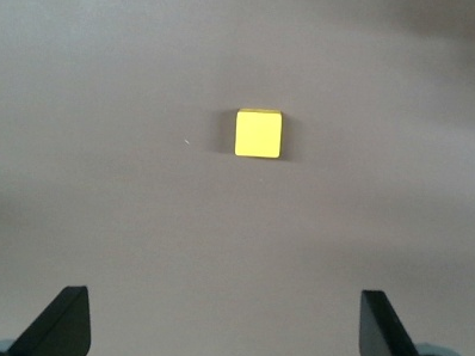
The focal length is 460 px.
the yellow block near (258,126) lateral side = Right.
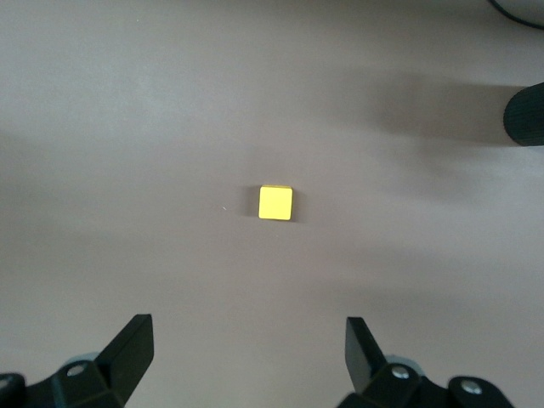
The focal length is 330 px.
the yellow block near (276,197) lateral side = Right.
